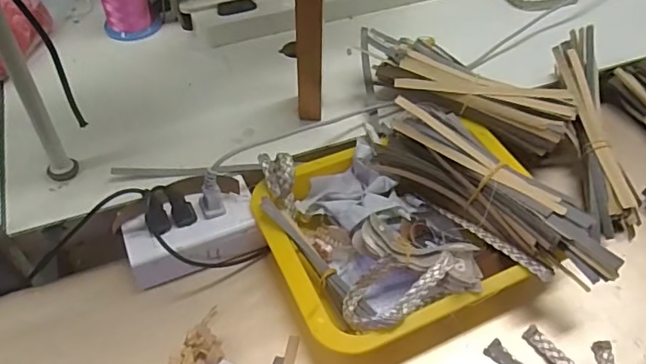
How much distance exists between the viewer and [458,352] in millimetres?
422

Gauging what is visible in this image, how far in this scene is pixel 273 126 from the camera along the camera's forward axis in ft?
1.833

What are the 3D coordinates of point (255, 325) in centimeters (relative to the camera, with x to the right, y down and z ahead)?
(-5.8, 12.4, 44.5)

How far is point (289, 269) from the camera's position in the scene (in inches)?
17.12

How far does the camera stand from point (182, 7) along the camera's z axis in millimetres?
668

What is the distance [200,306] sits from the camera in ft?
1.514

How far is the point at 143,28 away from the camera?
26.40 inches

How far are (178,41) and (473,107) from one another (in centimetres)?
36.2

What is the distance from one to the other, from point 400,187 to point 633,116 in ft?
0.974

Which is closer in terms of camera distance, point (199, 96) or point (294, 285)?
point (294, 285)

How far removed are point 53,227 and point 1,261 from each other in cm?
5.0

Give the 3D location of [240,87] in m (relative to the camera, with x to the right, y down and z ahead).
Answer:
(-0.092, -0.103, 0.598)

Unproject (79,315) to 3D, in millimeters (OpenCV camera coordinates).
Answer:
(-211, 117, 454)

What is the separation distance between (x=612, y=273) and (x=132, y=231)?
0.404 m

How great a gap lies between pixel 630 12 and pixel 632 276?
0.395 m

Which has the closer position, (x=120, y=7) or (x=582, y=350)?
(x=582, y=350)

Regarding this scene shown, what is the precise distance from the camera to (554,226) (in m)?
0.425

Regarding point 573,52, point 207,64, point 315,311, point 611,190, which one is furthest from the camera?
point 207,64

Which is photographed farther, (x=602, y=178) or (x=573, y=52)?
(x=573, y=52)

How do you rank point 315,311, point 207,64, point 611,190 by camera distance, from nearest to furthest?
point 315,311 → point 611,190 → point 207,64

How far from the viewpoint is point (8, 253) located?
0.450 metres

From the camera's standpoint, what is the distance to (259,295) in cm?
46.6

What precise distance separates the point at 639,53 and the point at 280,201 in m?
0.481
